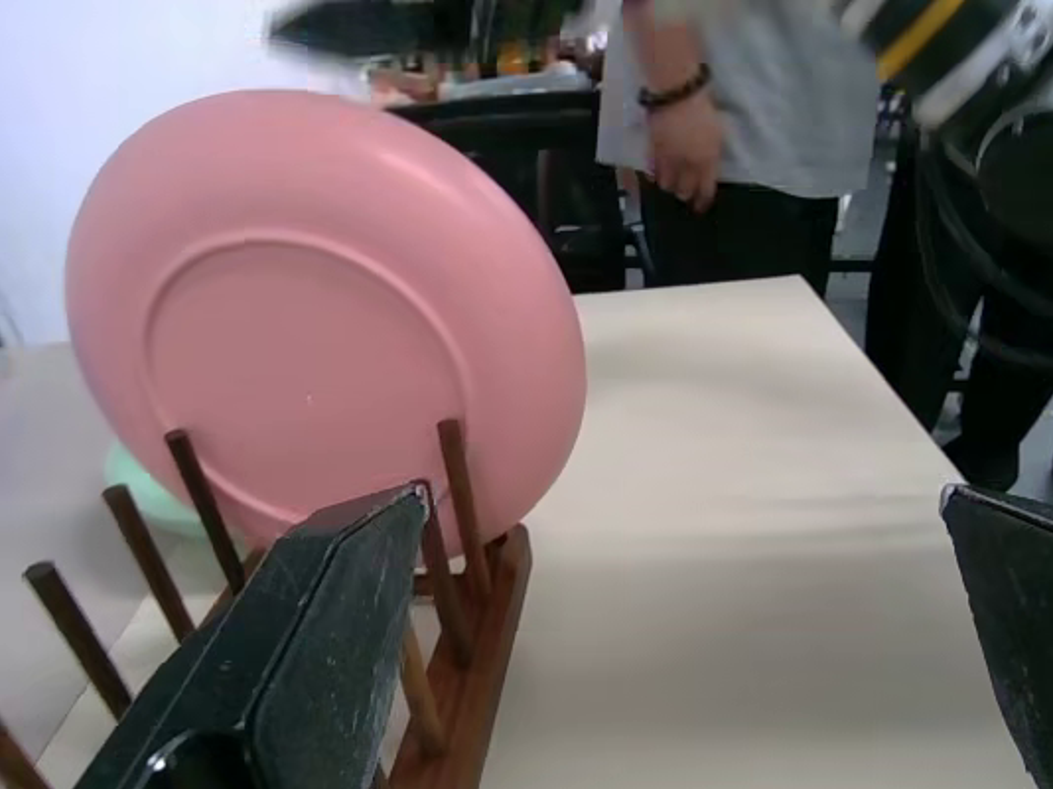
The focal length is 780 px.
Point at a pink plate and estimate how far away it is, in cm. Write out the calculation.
Position in the image: (304, 285)
Endpoints: (70, 319), (574, 311)
Apparent size = √((574 - 70)² + (319 - 311)²) = 504 px
True size ≈ 18.4 cm
Distance from the camera = focal length · true size / apparent size = 780 · 18.4 / 504 = 28.5 cm
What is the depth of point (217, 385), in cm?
28.4
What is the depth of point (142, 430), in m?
0.301
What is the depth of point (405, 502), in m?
0.096
